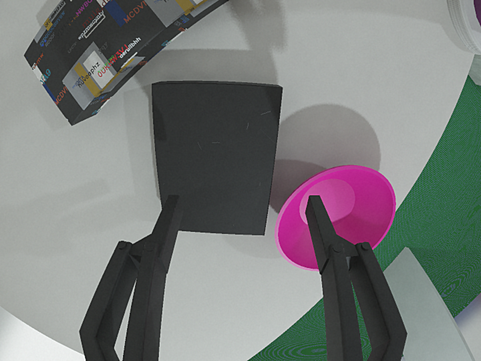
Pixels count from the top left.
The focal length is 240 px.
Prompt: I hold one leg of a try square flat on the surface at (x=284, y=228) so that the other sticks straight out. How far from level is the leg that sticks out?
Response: approximately 36 deg

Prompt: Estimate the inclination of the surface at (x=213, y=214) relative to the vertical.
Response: approximately 90 deg

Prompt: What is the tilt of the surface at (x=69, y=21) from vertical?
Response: approximately 90 deg

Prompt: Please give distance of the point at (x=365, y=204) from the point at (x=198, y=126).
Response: approximately 6 in

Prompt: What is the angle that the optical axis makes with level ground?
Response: approximately 62 deg

